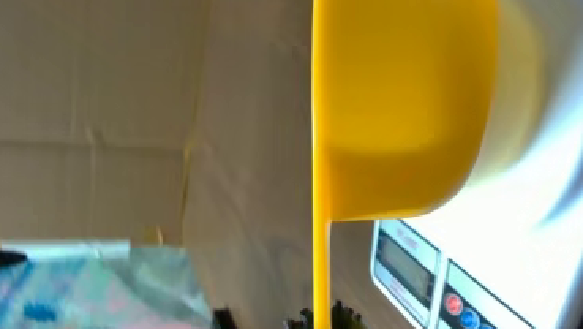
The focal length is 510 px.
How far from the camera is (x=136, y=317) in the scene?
111.9 centimetres

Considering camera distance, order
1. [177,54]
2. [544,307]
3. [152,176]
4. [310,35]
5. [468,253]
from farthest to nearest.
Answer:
[152,176] → [177,54] → [310,35] → [468,253] → [544,307]

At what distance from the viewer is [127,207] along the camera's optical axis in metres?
1.033

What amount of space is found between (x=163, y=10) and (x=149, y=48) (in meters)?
0.072

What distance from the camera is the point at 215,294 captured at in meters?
0.803

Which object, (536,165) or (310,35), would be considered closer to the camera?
(536,165)

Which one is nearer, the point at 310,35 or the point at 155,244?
the point at 310,35

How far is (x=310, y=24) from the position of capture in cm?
52.2

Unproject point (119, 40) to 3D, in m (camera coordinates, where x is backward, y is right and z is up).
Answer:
(-0.925, -0.304, 0.220)

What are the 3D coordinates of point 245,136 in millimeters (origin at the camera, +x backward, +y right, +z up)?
(-702, -61, 37)

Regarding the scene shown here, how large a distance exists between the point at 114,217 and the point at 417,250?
0.842 metres

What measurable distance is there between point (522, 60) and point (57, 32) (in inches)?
34.02

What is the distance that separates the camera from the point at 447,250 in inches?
10.99

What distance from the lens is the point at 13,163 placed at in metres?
0.929

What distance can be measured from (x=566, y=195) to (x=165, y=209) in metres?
0.940

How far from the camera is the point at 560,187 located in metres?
0.199

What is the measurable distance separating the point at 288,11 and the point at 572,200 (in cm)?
43.6

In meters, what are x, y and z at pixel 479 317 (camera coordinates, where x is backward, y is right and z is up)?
(-0.256, 0.096, -0.078)

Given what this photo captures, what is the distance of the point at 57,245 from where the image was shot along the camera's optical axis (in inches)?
39.71

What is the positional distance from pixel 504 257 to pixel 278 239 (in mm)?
356

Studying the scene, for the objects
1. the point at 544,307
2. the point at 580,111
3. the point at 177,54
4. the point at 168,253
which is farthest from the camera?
the point at 168,253

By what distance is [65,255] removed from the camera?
1.020 meters

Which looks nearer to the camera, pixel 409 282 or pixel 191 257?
pixel 409 282
